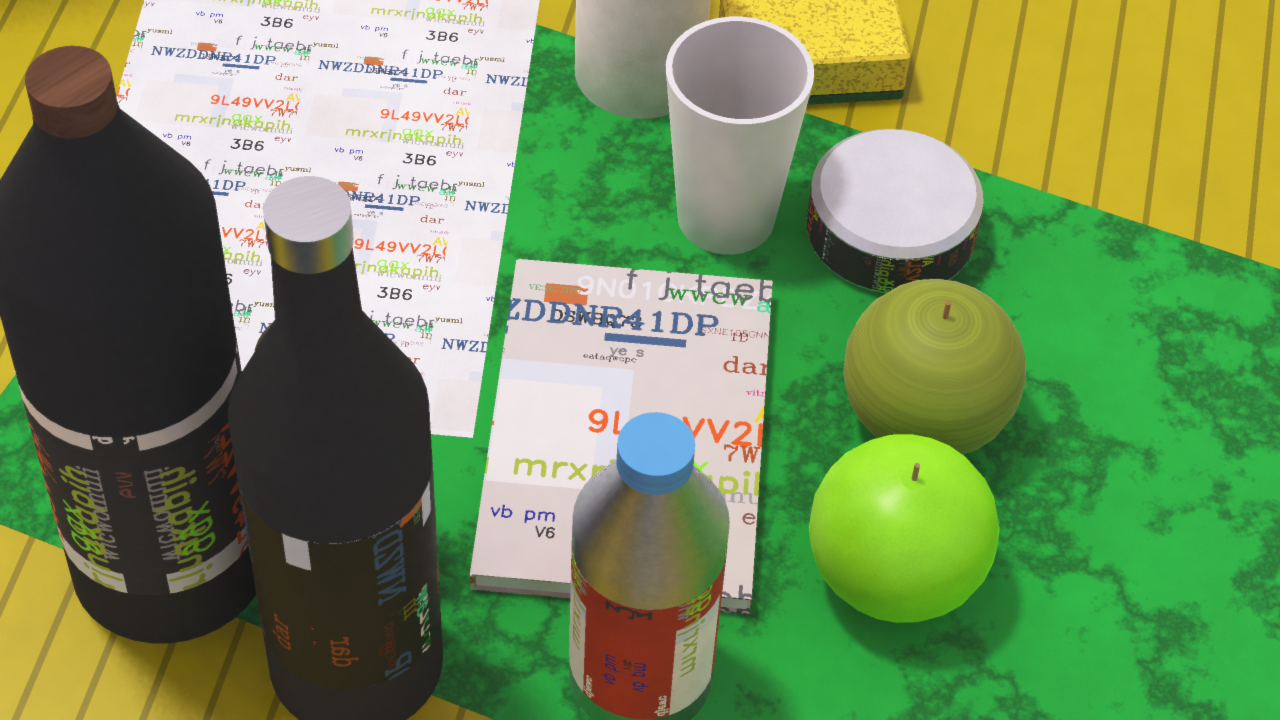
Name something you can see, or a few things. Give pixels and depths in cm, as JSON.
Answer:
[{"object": "bottle", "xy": [336, 480], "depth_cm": 92.3}]

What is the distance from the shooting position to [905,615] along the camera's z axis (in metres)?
1.08

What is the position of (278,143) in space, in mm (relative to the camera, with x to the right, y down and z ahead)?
(-185, -111, 1278)

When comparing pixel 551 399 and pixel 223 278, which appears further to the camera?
pixel 551 399

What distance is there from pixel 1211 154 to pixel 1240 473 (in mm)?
203

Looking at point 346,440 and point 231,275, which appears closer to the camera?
point 346,440

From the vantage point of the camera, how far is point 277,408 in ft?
2.99

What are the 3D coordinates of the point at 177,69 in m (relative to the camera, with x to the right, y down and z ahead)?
(-0.242, -0.152, 1.307)

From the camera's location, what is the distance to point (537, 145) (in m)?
1.28

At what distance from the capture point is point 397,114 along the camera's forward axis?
129.3 cm

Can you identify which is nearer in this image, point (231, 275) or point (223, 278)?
point (223, 278)

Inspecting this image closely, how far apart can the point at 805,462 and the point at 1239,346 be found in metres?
0.23

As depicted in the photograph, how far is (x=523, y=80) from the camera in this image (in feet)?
4.30

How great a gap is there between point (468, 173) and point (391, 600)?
332 mm

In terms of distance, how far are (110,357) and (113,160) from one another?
8.2 cm

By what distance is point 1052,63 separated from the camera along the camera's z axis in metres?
1.33

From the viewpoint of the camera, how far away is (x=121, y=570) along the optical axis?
3.449ft

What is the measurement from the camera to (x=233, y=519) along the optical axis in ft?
3.46
